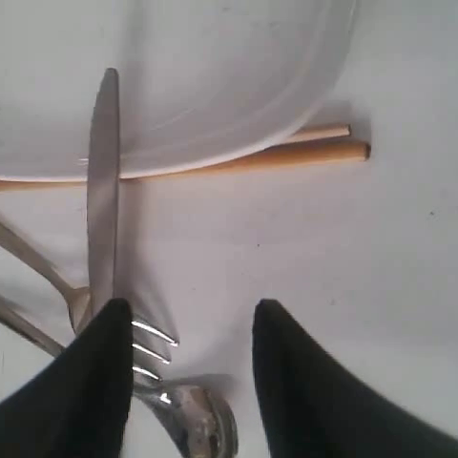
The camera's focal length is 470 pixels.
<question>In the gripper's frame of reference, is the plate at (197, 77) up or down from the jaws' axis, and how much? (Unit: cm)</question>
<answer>up: 5.4</answer>
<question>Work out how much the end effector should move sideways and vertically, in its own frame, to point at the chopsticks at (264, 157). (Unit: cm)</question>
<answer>right: 2.8; up: 2.7</answer>
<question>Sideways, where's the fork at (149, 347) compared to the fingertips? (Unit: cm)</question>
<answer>left: 1.7</answer>
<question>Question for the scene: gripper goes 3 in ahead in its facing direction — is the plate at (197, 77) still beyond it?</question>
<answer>Yes.</answer>
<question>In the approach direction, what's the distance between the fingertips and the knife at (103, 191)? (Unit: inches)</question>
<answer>3.5</answer>
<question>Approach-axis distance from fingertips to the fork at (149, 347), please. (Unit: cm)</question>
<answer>6.1</answer>
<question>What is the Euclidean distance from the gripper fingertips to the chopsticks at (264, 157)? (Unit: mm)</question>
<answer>83</answer>
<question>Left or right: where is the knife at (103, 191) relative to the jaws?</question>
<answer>left</answer>
